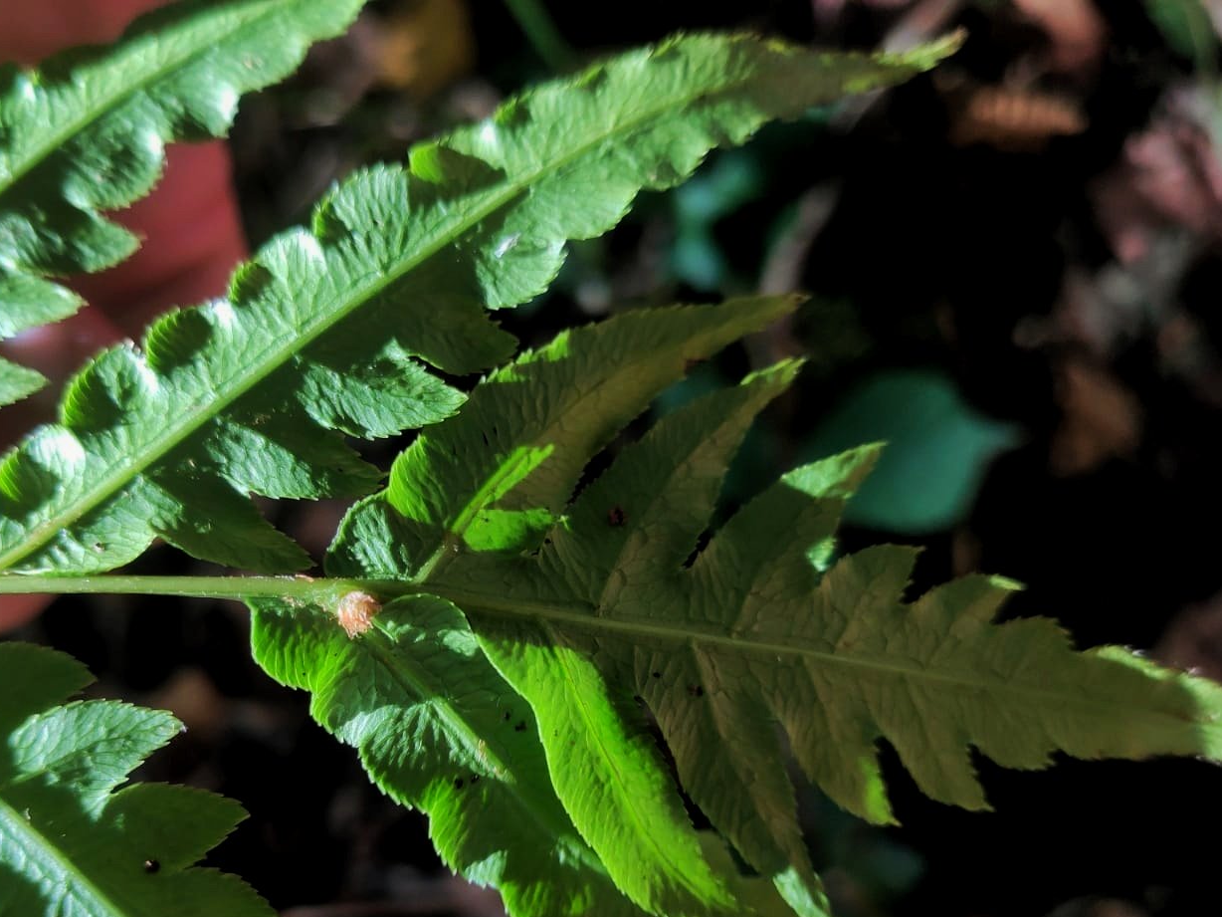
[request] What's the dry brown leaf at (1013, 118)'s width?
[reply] 0.4 inches
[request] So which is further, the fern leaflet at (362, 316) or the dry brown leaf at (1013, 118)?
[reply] the dry brown leaf
